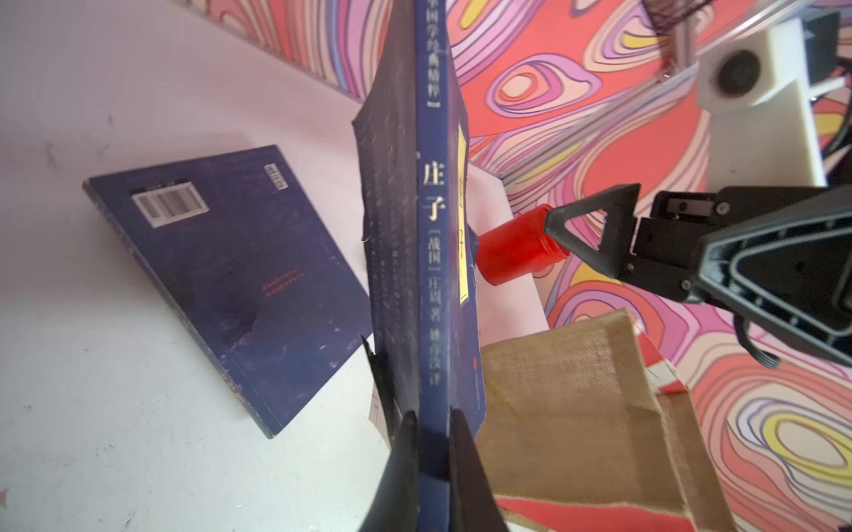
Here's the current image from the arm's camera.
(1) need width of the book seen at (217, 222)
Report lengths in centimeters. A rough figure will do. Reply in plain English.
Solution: The book seen at (217, 222) has a width of 14 cm.
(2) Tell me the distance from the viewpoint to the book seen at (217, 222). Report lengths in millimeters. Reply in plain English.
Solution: The camera is separated from the book seen at (217, 222) by 232 mm.
